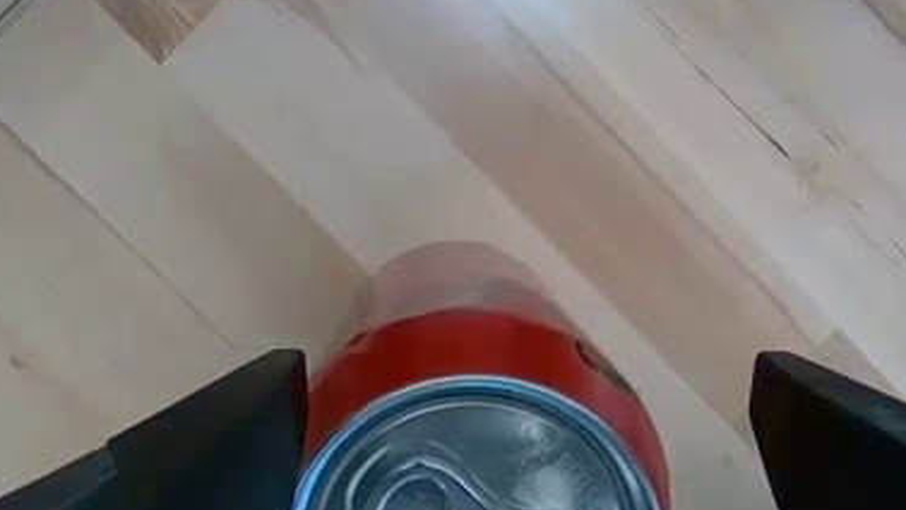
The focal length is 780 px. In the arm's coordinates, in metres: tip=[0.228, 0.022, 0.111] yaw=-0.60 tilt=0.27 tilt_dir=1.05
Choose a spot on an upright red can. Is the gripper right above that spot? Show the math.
Upright red can: at (481, 477)
Going straight down, the gripper lands at: (530, 383)
Offset right in the image ≈ -0.007 m
Offset up in the image ≈ -0.012 m
Image right, in the arm's axes = (cos(yaw), sin(yaw)) = (cos(-0.60), sin(-0.60)) = (0.825, -0.565)
Image up, in the arm's axes = (-sin(yaw), cos(yaw)) = (0.565, 0.825)
Move = offset right × image right + offset up × image up = -0.007 × (0.825, -0.565) + (-0.012) × (0.565, 0.825) = (-0.013, -0.006) m
New position = tip + move = (0.228, 0.022) + (-0.013, -0.006) = (0.215, 0.016) m
Length of the move = √((-0.013)² + (-0.006)²) = 0.014 m
Lined up (within 0.02 m)? 0.014 < 0.02, so yes
